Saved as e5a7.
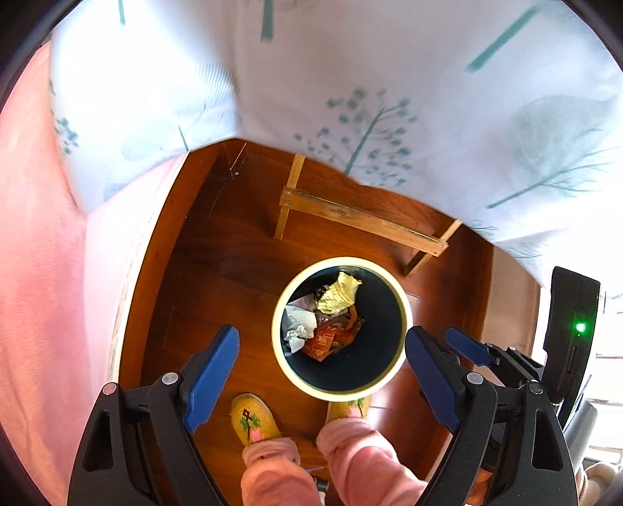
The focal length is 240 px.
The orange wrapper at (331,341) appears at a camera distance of 20.6 inches.
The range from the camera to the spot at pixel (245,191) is 23.4 inches.
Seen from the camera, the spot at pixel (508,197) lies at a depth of 4.7 inches.
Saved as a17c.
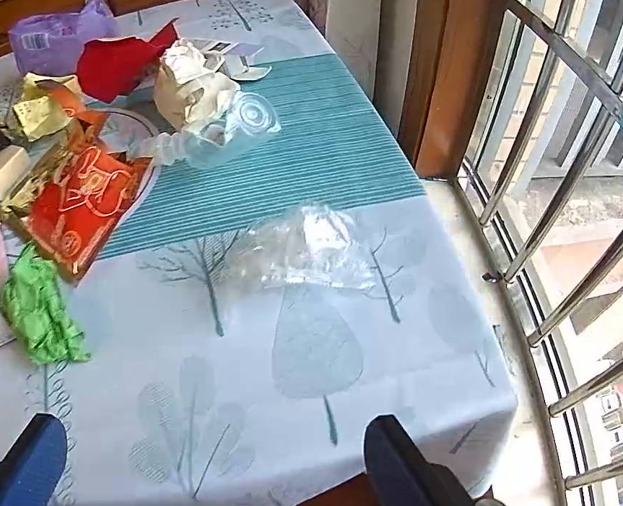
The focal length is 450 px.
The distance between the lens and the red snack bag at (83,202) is 12.8 inches.
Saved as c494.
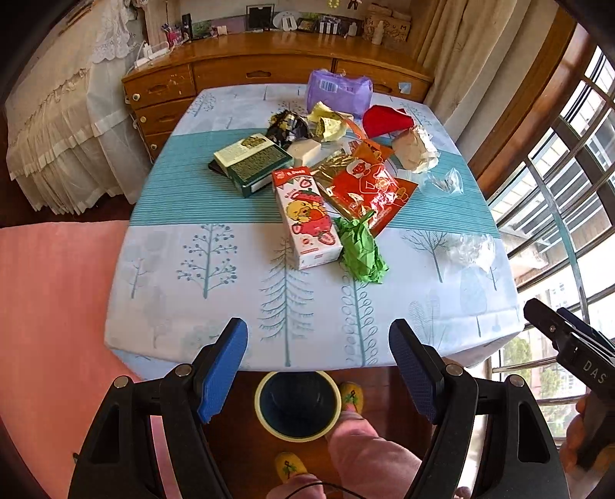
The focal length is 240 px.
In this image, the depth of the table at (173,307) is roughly 9.7 inches.
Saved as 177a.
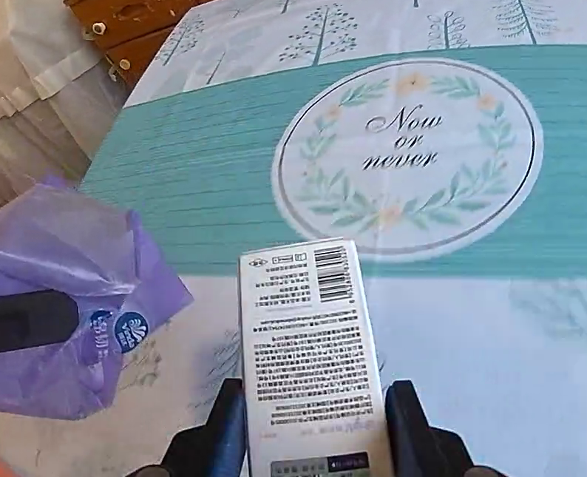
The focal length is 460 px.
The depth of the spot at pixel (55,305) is 5.6 inches.
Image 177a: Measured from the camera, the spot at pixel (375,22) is 17.0 inches away.
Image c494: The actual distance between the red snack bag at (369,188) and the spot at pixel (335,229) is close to 3.7 inches.
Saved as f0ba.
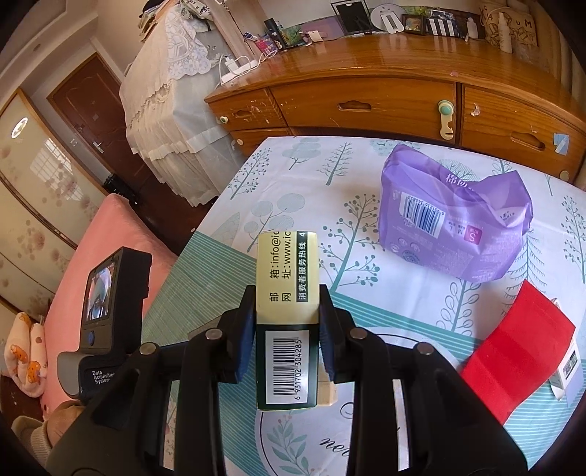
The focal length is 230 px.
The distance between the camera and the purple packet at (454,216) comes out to 4.8 inches.
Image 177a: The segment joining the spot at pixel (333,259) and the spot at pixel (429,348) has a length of 5.0 inches.
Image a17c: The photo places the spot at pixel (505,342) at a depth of 26.8 inches.
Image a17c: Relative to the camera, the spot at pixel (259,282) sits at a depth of 12.4 inches.
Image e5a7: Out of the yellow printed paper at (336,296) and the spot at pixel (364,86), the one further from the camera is the yellow printed paper at (336,296).
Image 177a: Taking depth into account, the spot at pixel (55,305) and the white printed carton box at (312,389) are 3.8 inches apart.
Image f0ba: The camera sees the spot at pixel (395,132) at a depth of 17.8 inches.
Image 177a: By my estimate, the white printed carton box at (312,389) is 4.3 inches from the camera.
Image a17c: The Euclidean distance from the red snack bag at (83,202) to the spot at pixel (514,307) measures 26.2 inches.
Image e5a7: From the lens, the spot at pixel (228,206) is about 22.7 inches away.
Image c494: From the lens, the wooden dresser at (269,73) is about 23.2 inches away.
